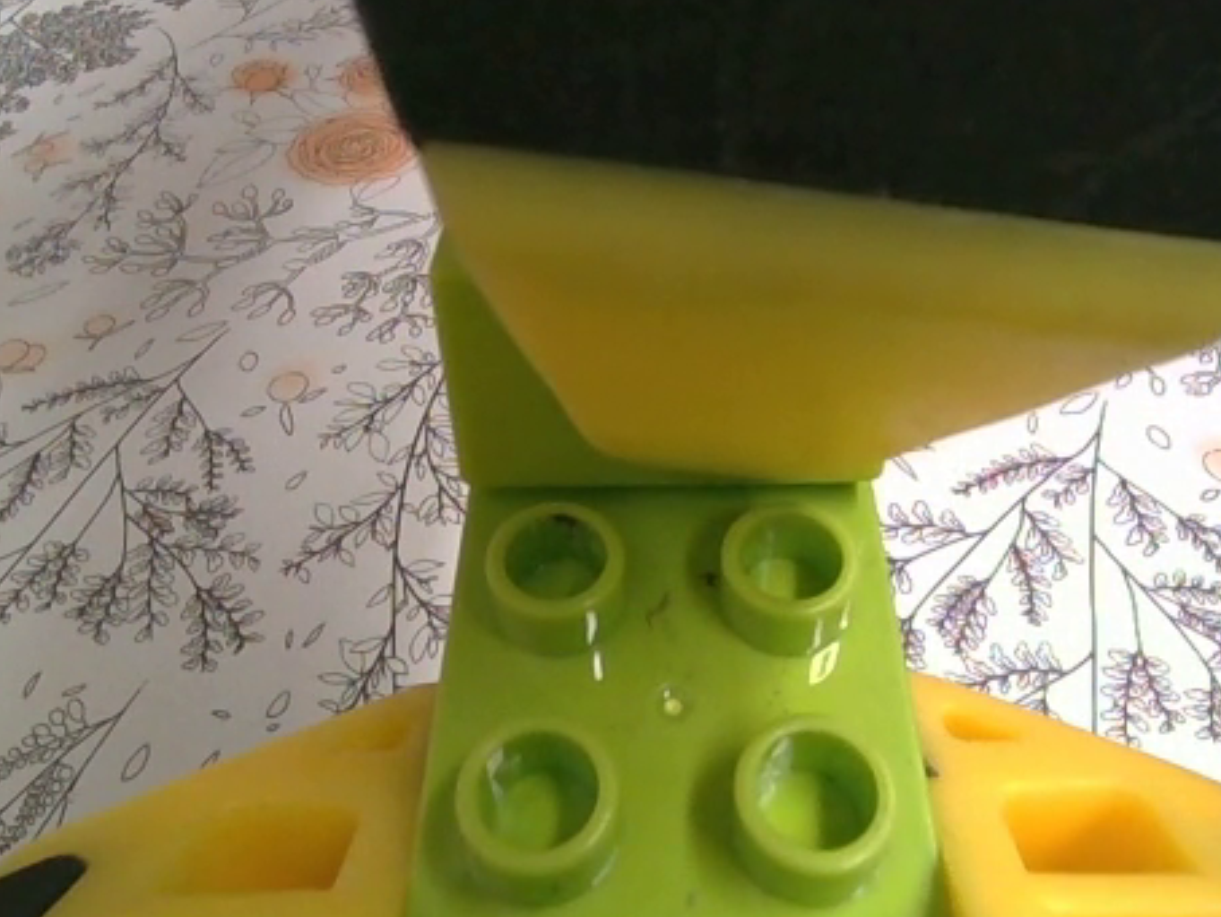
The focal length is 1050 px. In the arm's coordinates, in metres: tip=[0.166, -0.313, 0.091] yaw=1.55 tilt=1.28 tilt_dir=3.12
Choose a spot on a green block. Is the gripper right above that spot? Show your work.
Green block: pixel (676, 794)
Spot straight below the gripper: (672, 734)
Offset right in the image ≈ 0.000 m
Offset up in the image ≈ -0.017 m
Image right, in the arm's axes = (cos(yaw), sin(yaw)) = (cos(1.55), sin(1.55)) = (0.021, 1.000)
Image up, in the arm's axes = (-sin(yaw), cos(yaw)) = (-1.000, 0.021)
Move = offset right × image right + offset up × image up = 0.000 × (0.021, 1.000) + (-0.017) × (-1.000, 0.021) = (0.017, 0.000) m
Target = tip + move = (0.166, -0.313) + (0.017, 0.000) = (0.183, -0.313) m
Distance to move = √(0.017² + 0.000²) = 0.017 m
Lined up (within 0.02 m)? 0.017 < 0.02, so yes
